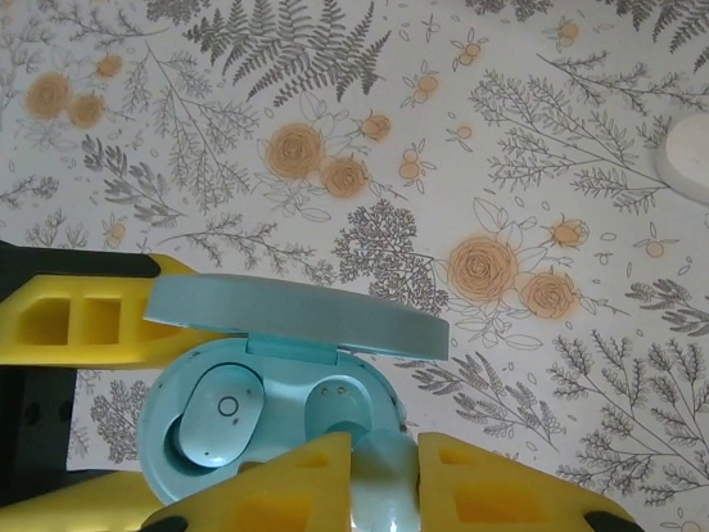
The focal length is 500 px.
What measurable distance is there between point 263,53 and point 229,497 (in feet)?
1.15

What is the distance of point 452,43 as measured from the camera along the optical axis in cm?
33.1

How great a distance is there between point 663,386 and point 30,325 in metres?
0.29

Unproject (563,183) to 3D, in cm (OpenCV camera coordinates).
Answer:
(12.6, -5.0, 29.6)

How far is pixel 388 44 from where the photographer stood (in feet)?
1.12

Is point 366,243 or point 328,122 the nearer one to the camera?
point 366,243

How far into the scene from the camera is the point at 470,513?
0.227 ft

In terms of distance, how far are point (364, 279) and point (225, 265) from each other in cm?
9.5

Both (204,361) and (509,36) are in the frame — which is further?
(509,36)

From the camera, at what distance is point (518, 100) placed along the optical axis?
0.31m

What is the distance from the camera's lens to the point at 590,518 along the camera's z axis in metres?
0.06

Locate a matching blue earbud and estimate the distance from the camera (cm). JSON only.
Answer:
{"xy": [384, 474], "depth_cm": 8.7}

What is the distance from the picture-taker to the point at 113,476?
12.7 cm

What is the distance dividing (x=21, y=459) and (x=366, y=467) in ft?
0.33

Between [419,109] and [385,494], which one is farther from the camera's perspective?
[419,109]

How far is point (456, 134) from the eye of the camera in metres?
0.32

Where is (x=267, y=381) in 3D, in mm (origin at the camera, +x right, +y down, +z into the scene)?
(-19, 25, 111)

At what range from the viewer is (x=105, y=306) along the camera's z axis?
117mm
